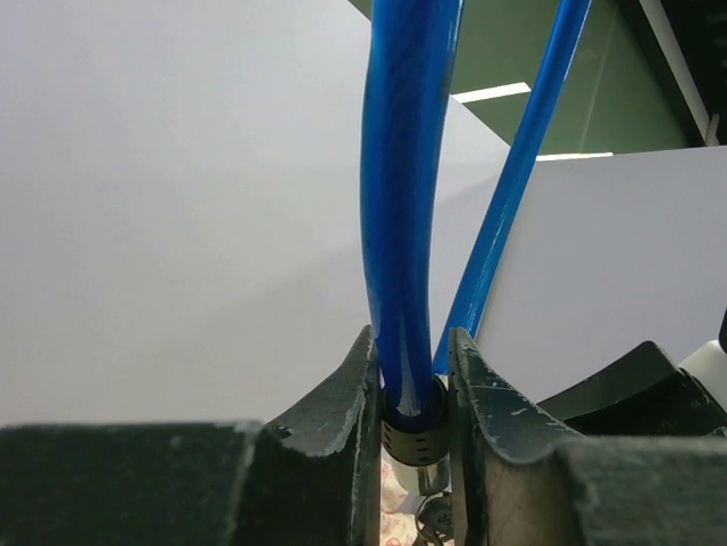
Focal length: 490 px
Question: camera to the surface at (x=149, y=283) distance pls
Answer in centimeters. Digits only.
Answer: 71.6

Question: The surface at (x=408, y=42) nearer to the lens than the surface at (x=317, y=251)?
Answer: Yes

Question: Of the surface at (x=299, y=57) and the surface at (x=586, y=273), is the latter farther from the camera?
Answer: Yes

